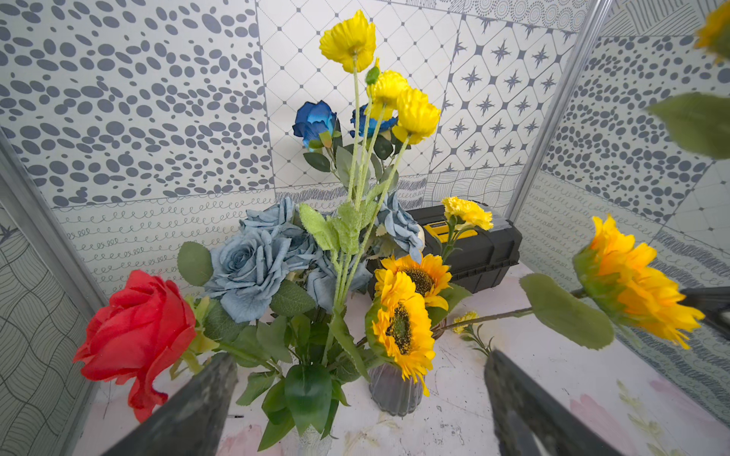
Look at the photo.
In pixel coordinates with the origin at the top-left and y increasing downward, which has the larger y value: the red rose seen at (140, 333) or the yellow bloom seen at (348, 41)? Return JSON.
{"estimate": "the red rose"}
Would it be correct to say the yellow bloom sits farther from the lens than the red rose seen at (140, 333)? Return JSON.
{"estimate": "yes"}
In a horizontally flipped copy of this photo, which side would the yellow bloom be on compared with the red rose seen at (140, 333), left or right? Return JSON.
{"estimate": "left"}
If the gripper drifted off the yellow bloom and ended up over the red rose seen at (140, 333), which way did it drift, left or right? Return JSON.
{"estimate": "left"}
